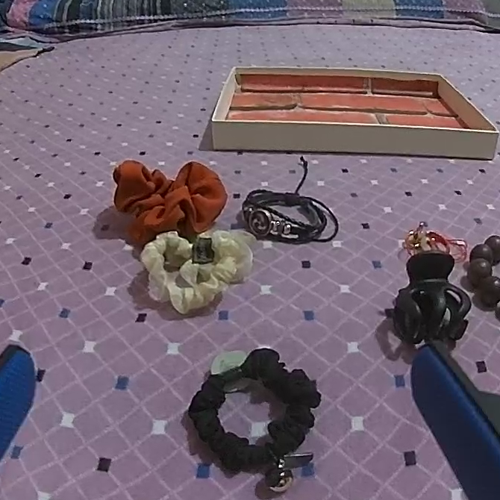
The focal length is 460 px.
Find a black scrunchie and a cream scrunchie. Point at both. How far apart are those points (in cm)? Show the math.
Black scrunchie: at (254, 412), depth: about 23.1 cm
Cream scrunchie: at (194, 270), depth: about 30.2 cm
Offset across the image: about 7.8 cm
Depth offset = 30.2 - 23.1 = 7.1 cm
Distance = sqrt(offset across the image^2 + depth offset^2) = sqrt(7.8^2 + 7.1^2) = 10.5 cm
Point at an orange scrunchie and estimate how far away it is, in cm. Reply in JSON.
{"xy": [168, 199], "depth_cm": 33.2}
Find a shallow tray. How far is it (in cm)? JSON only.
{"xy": [351, 139], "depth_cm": 48.3}
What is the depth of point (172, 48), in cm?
101.1
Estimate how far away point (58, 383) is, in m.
0.247
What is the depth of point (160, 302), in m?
0.300
